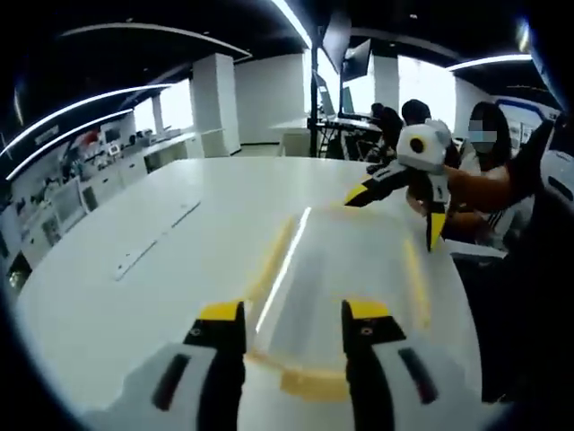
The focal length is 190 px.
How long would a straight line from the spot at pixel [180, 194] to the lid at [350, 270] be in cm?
51.6 centimeters
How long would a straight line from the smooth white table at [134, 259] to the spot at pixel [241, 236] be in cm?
23.2 centimeters
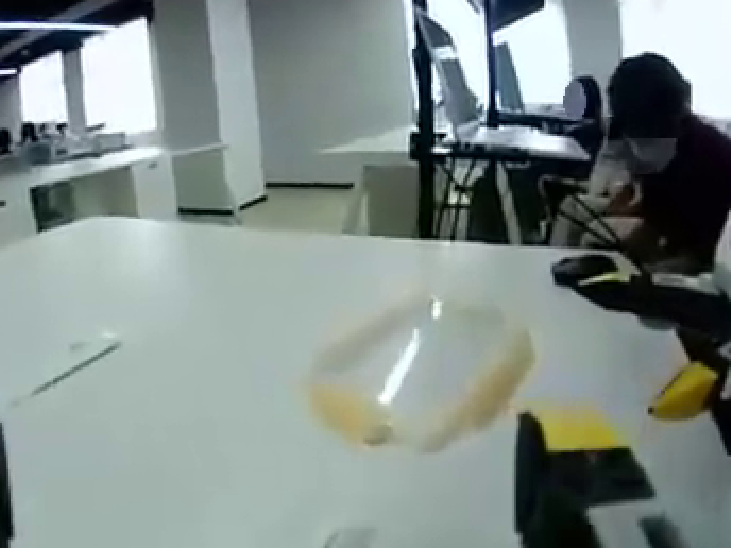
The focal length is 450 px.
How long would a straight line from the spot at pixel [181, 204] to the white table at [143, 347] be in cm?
410.7 centimeters
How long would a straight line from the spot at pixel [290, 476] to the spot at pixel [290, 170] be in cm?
517.9 centimeters
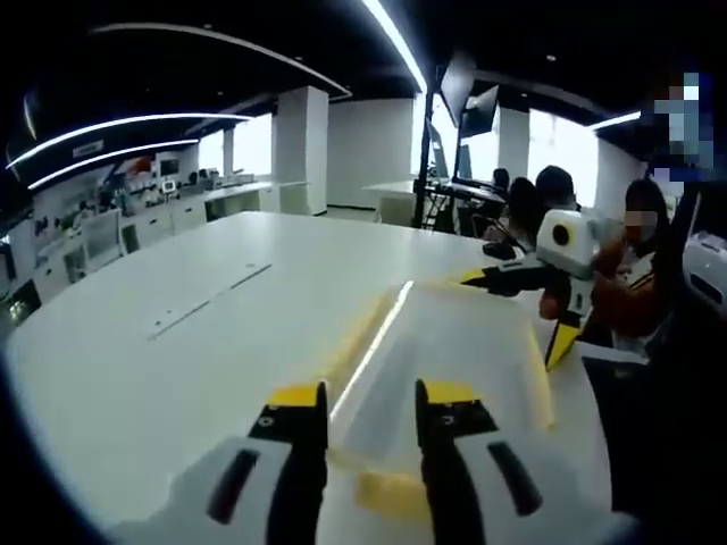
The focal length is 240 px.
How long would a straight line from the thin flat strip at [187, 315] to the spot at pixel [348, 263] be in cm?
31.7 centimeters
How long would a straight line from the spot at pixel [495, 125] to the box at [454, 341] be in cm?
502.0 centimeters
